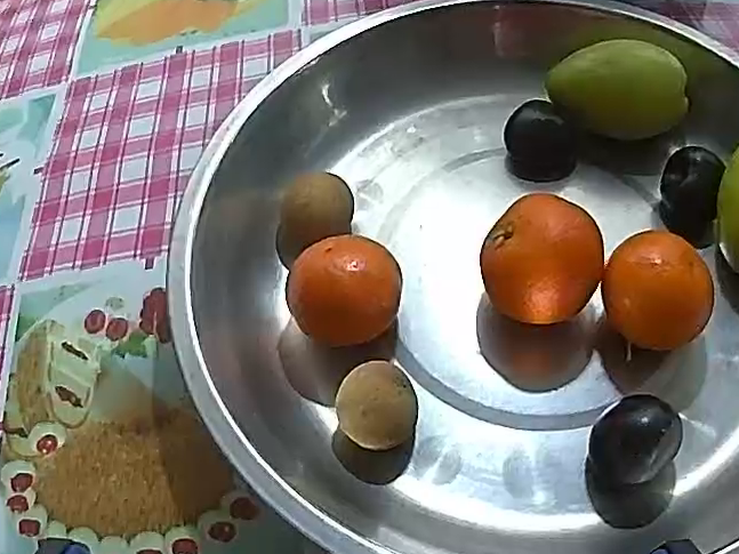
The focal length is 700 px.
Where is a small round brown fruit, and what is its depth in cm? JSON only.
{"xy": [376, 404], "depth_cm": 20.4}
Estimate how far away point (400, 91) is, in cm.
27.6
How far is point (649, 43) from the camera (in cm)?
23.5
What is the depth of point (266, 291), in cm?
24.3
